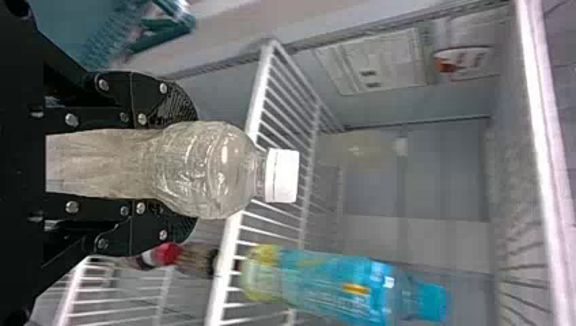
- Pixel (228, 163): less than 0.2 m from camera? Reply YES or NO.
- YES
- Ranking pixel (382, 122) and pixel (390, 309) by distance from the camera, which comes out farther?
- pixel (382, 122)
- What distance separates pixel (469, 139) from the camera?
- ~0.564 m
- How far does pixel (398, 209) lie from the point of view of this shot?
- ~0.585 m
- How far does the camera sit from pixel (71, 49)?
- ~0.285 m
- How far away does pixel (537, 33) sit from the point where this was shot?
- ~0.244 m
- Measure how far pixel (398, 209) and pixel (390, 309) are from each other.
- ~0.354 m
